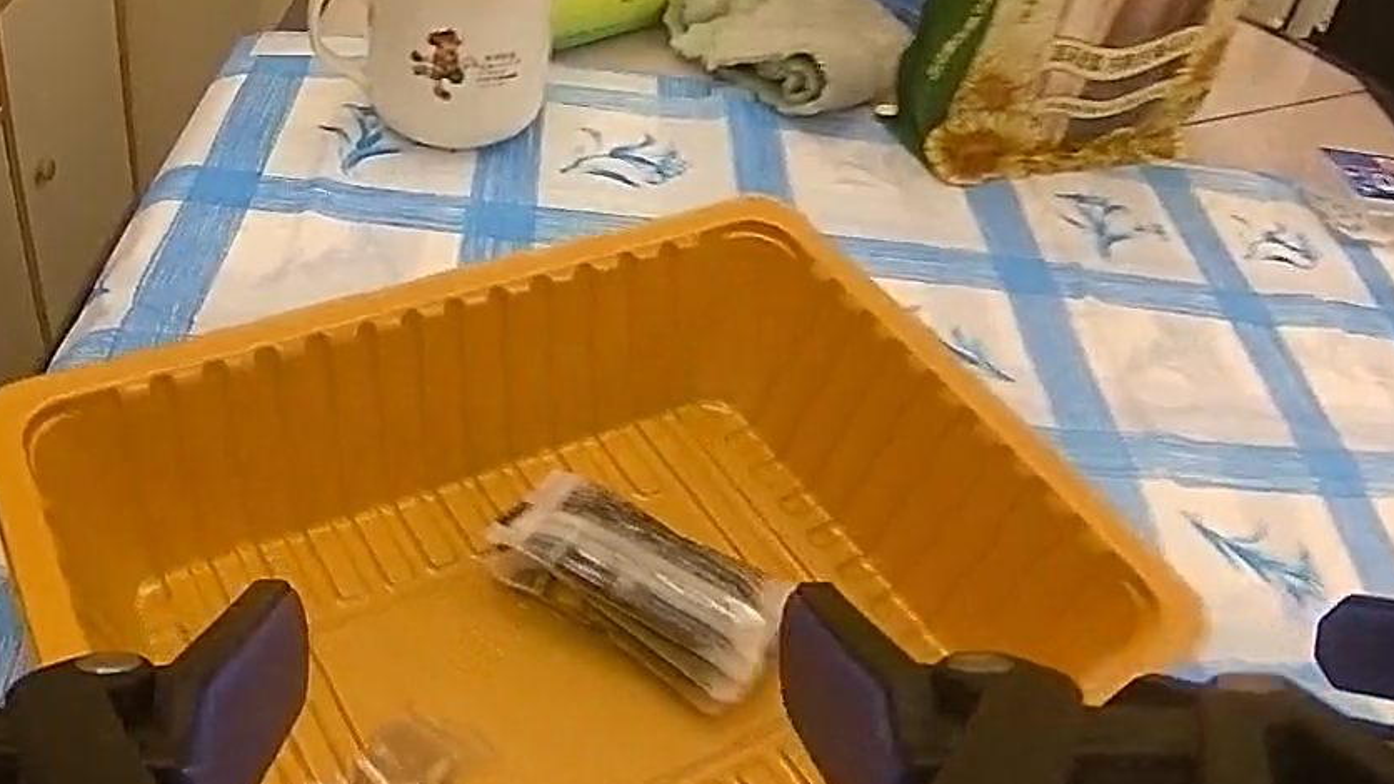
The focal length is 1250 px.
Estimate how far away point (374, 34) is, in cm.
52.8
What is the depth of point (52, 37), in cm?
121.8
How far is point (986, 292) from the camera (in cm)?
51.5
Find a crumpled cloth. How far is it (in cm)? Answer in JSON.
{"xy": [784, 40], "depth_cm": 59.7}
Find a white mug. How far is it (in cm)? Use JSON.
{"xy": [459, 54], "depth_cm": 51.6}
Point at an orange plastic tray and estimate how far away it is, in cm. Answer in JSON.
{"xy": [310, 347], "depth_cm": 35.4}
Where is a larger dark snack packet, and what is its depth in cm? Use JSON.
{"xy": [636, 588], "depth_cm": 34.4}
